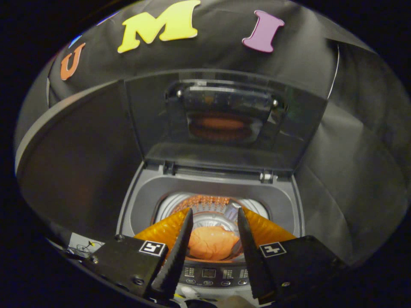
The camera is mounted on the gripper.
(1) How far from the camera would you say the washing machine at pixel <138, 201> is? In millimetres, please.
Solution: Roughly 258 millimetres.
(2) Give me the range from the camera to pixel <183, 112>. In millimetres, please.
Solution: Roughly 216 millimetres.
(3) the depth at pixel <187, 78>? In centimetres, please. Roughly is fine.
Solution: Roughly 17 centimetres.
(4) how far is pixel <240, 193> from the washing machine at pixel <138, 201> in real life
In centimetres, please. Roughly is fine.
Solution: Roughly 24 centimetres.
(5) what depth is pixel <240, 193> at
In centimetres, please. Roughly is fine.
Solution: Roughly 32 centimetres.
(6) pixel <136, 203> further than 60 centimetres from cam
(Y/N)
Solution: N.
